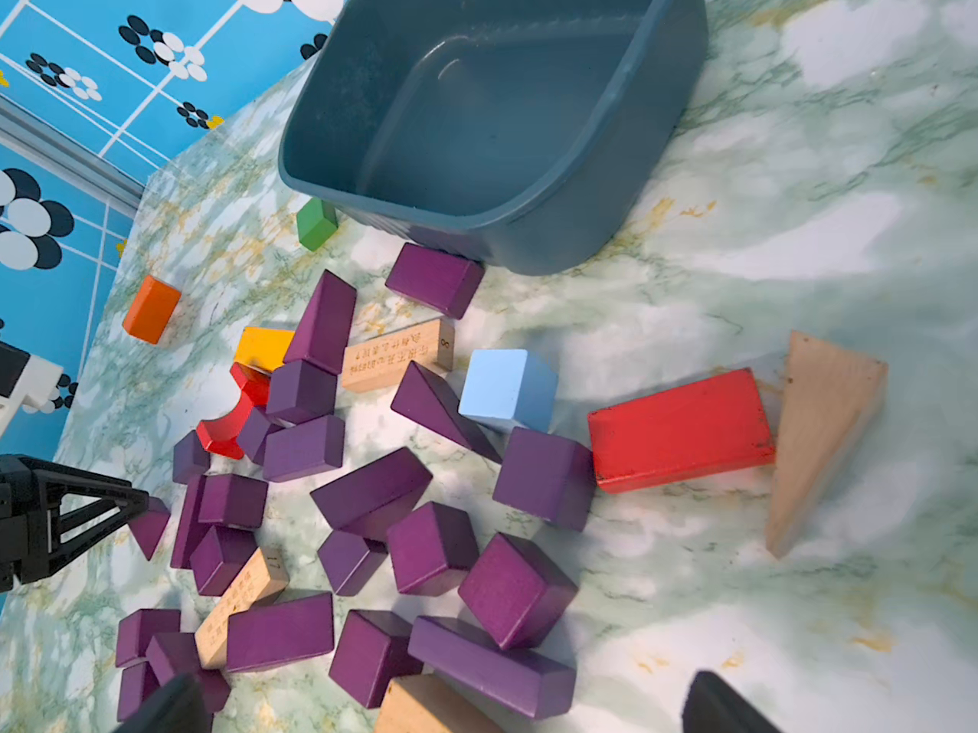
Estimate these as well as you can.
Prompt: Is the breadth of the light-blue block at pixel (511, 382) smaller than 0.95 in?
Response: Nope

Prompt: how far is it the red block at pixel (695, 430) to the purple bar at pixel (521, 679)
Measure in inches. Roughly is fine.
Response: Approximately 4 in

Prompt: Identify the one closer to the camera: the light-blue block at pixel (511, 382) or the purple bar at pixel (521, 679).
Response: The purple bar

